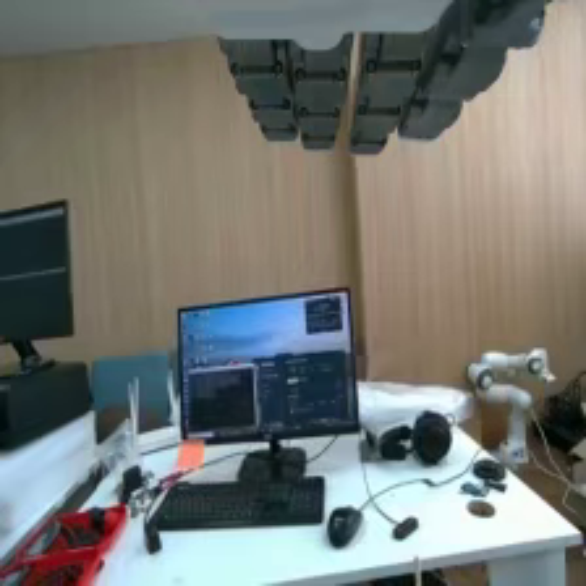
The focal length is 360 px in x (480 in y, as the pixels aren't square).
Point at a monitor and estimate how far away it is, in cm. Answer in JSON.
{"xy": [275, 367], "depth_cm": 109.0}
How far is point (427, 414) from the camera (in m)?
1.056
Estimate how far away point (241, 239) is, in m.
2.823
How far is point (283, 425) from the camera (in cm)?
107.0
